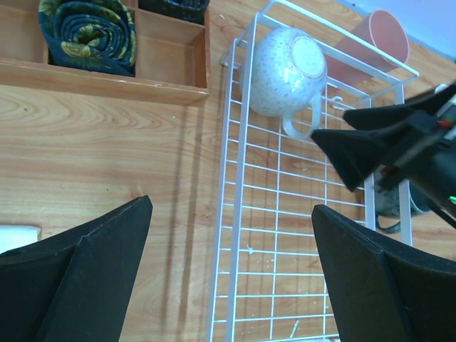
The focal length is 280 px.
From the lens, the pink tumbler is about 0.415 m away.
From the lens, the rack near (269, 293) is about 0.389 m away.
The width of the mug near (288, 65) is 0.085 m.
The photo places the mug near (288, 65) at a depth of 0.292 m.
